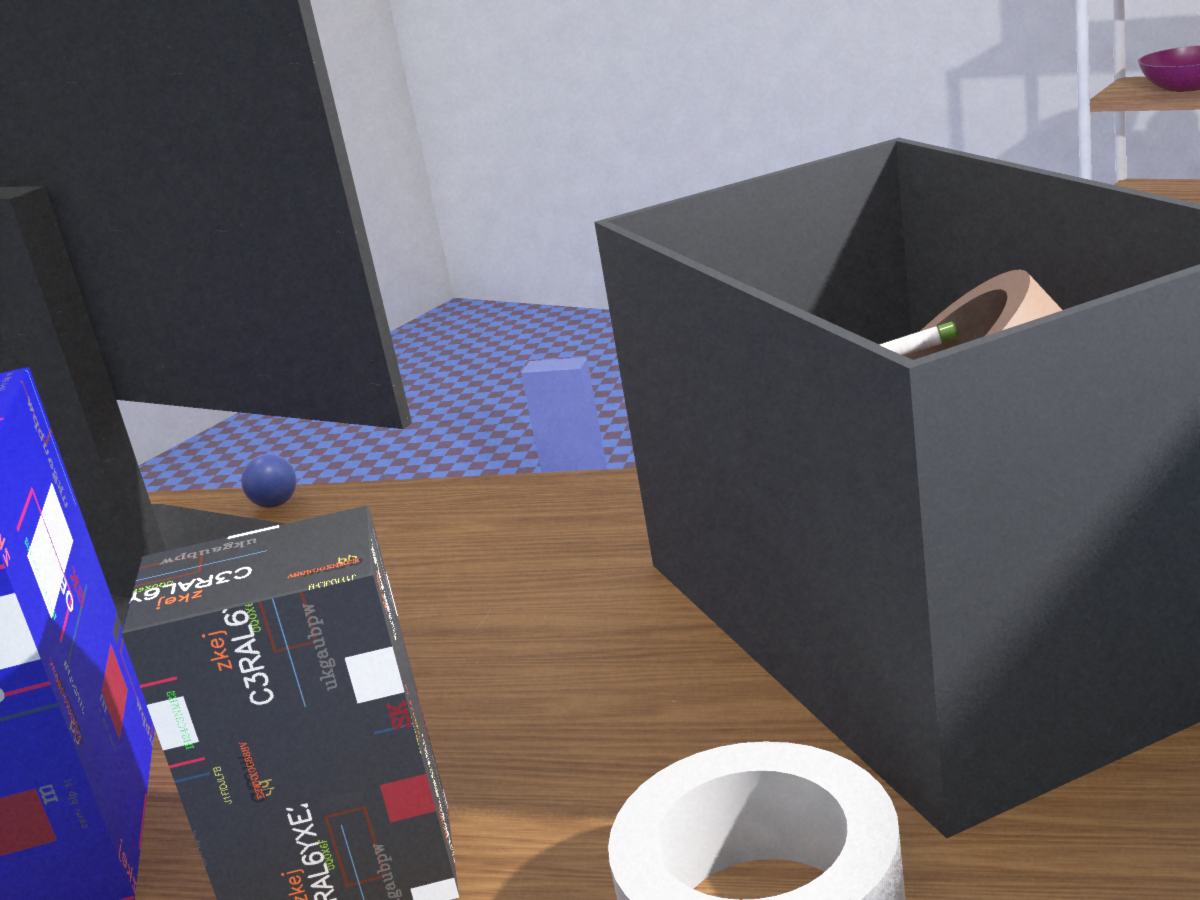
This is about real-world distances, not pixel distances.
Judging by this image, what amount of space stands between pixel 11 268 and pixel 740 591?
1.534ft

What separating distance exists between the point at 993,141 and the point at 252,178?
2755mm

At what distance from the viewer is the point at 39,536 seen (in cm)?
64.4

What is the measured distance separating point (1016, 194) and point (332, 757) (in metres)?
0.451

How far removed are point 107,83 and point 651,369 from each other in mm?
331

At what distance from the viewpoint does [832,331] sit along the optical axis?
0.558 m

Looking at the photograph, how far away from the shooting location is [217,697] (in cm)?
55.8

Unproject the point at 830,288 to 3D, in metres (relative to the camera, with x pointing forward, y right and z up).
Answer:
(0.839, 0.139, 0.097)

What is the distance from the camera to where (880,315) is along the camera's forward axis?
85.9 cm

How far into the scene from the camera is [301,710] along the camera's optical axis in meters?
0.567

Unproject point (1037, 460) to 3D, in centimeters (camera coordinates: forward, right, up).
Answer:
(55.1, 17.3, -0.4)

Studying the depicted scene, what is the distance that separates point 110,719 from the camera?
0.690 m

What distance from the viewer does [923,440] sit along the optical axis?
52.5 cm

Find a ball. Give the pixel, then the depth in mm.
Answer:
(268, 480), 1010 mm

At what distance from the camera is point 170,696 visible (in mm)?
554

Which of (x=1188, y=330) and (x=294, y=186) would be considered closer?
(x=1188, y=330)

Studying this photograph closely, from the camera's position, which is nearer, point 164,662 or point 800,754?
point 164,662

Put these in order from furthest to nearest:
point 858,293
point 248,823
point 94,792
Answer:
point 858,293, point 94,792, point 248,823
